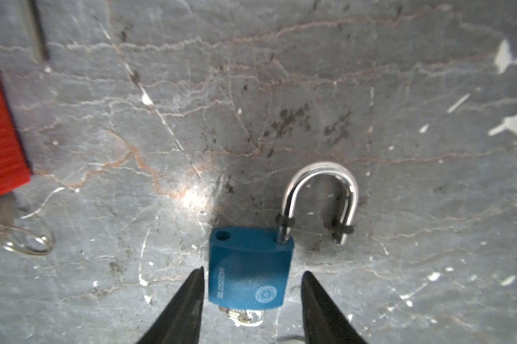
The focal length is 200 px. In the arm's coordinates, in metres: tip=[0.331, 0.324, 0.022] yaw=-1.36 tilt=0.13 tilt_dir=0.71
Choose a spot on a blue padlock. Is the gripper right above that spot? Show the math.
Blue padlock: at (250, 268)
Spot straight below the gripper: (249, 280)
Gap right in the picture ~ 0.001 m
Gap up in the picture ~ 0.013 m
Picture right, in the arm's axes = (cos(yaw), sin(yaw)) = (cos(-1.36), sin(-1.36)) = (0.209, -0.978)
Picture up, in the arm's axes = (-sin(yaw), cos(yaw)) = (0.978, 0.209)
Move = gap right * picture right + gap up * picture up = 0.001 * (0.209, -0.978) + 0.013 * (0.978, 0.209) = (0.013, 0.002) m
New position = tip + move = (0.331, 0.324) + (0.013, 0.002) = (0.344, 0.326) m
Distance to move = sqrt(0.013**2 + 0.002**2) = 0.013 m
Lined up (within 0.02 m)? 0.013 < 0.02, so yes
